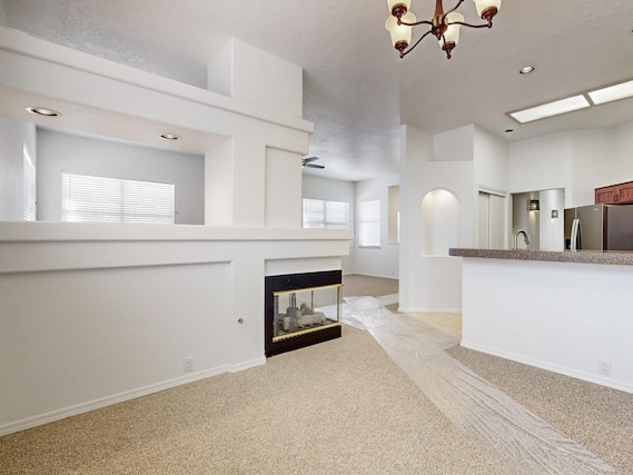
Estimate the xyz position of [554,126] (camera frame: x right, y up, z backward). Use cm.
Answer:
(395, 186, -536)

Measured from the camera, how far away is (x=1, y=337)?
184 cm

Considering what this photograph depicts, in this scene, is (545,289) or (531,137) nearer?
(545,289)

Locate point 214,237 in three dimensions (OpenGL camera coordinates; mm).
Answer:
(-913, 2, -2695)

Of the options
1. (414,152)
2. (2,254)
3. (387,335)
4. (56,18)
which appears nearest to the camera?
(2,254)

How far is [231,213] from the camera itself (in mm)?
2892

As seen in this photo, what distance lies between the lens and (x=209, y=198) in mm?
3215

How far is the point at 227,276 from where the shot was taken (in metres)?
2.83

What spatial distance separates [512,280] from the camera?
3.27 m

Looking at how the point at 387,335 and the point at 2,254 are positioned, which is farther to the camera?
the point at 387,335

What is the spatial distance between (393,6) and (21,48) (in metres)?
2.38

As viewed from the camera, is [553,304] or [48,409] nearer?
[48,409]

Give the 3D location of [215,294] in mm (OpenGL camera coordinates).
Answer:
(-926, -514, -2765)

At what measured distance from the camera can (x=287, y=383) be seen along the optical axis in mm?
2614

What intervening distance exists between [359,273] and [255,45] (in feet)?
26.2

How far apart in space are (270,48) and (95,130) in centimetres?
183

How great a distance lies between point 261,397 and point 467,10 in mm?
3645

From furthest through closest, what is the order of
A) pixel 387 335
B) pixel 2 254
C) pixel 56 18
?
pixel 387 335, pixel 56 18, pixel 2 254

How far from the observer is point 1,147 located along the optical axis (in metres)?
2.47

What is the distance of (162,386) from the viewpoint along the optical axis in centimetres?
245

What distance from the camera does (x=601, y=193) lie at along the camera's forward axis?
17.9ft

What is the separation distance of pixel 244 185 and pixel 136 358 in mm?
1722

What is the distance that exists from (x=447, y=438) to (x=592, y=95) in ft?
15.8
